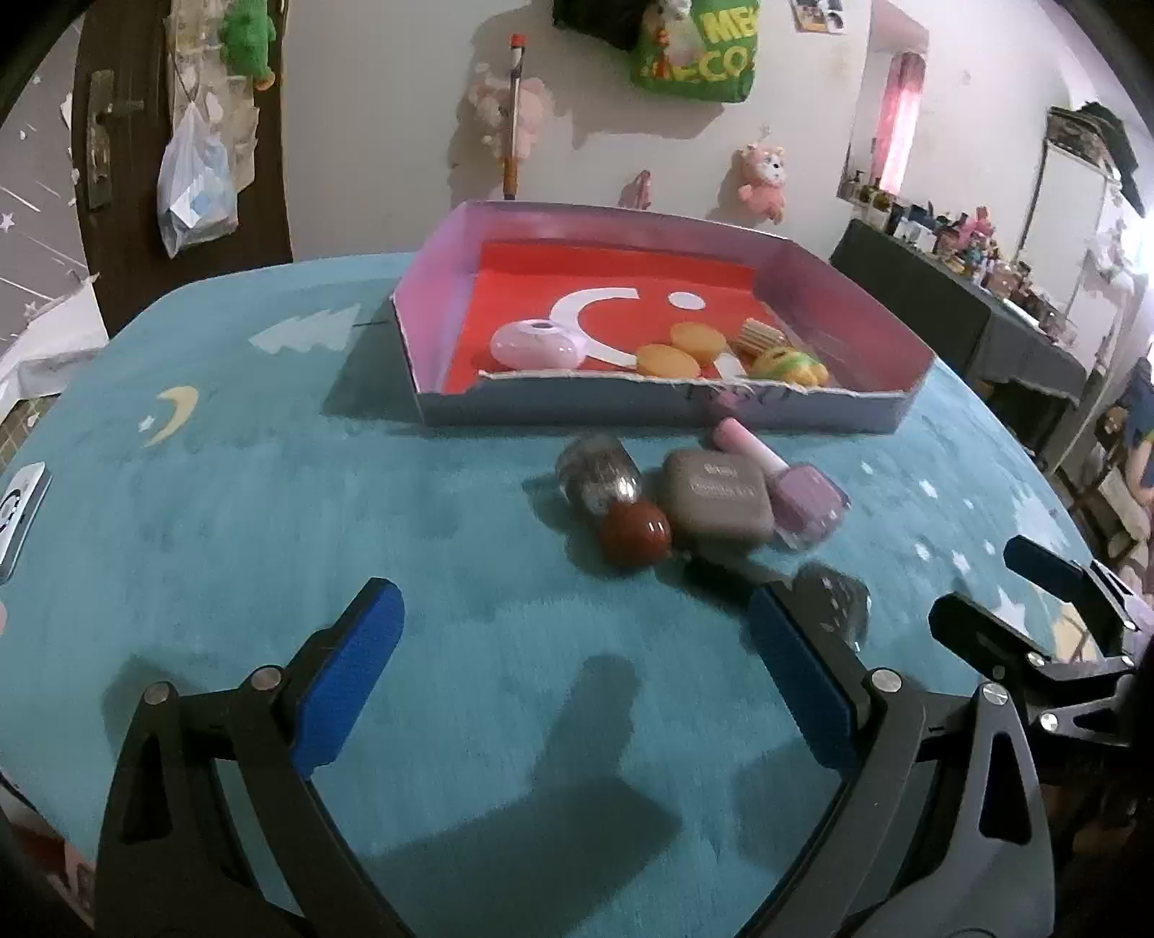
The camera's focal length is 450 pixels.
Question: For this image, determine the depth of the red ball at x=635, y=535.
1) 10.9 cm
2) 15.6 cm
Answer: 2

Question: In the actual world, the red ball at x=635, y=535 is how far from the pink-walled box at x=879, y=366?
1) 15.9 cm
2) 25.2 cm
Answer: 2

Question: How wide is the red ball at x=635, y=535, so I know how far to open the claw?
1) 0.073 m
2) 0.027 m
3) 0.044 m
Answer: 2

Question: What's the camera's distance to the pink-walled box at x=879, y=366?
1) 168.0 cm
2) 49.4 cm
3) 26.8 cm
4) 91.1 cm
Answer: 3

